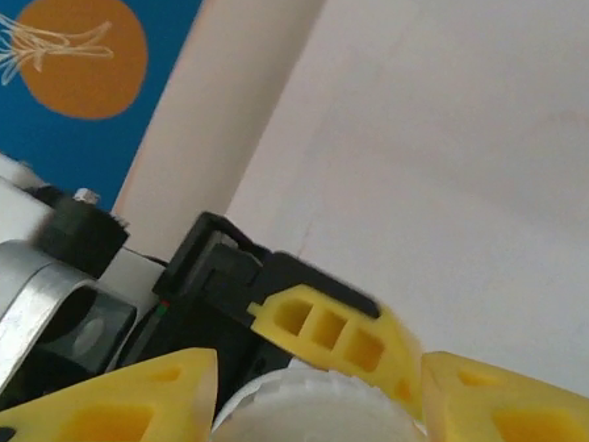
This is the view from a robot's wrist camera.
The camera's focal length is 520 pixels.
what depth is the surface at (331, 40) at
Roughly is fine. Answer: ~639mm.
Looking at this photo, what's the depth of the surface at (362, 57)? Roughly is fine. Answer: ~574mm.
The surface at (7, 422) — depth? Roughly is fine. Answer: ~68mm.
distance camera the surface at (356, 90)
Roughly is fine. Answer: ~566mm.
